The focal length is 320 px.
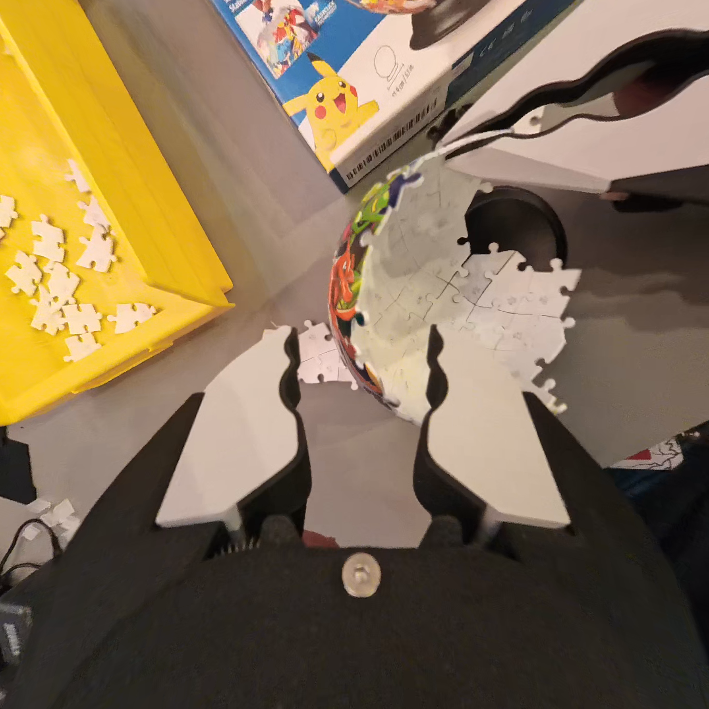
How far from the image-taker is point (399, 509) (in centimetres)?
27.3

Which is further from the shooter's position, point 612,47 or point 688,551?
point 688,551

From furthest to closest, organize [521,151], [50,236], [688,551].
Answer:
[50,236] → [688,551] → [521,151]

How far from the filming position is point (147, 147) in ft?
0.731

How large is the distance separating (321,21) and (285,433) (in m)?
0.211

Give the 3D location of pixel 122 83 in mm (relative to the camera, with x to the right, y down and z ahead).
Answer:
(-165, -194, 234)

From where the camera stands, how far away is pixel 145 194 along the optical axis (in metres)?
0.192

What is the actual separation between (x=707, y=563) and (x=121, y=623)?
30.9cm

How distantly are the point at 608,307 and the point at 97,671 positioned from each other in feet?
0.914

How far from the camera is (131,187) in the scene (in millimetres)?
181

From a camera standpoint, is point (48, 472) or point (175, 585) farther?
point (48, 472)

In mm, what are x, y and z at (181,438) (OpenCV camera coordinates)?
(-41, 20, 78)

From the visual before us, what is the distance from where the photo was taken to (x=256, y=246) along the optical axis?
0.811ft

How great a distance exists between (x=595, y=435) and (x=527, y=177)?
202 millimetres

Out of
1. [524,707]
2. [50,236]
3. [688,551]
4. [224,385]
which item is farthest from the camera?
[50,236]

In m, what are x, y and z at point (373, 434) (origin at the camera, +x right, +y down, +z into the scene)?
(0.017, 0.066, 0.263)

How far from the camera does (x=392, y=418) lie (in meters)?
0.257

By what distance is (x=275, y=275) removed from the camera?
0.249 meters

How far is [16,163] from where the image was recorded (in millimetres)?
263

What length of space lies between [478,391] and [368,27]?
0.642 ft

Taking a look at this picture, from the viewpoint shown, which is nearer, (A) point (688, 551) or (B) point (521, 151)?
(B) point (521, 151)

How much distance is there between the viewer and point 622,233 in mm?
203

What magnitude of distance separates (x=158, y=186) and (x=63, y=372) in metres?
0.153
